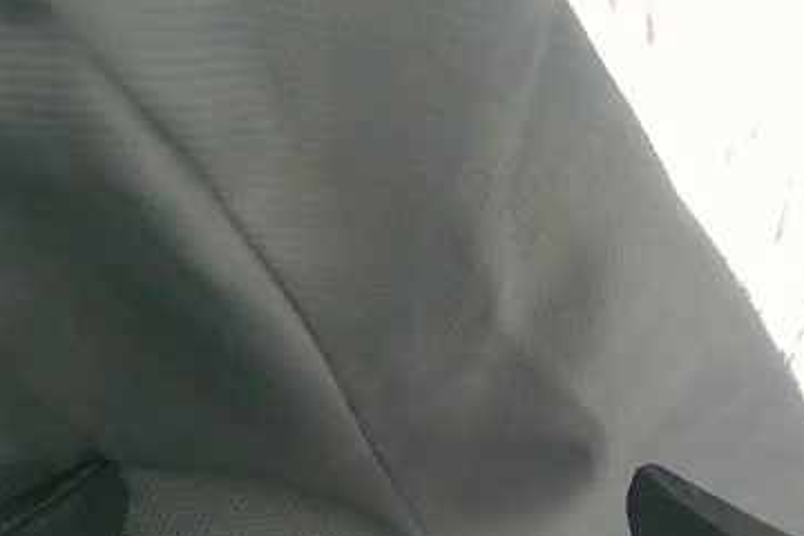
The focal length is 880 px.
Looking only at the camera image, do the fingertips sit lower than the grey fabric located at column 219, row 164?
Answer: Yes.
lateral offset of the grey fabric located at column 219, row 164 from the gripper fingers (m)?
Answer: 0.02 metres to the left.
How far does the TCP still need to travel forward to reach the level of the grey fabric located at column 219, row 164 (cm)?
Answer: 2 centimetres.
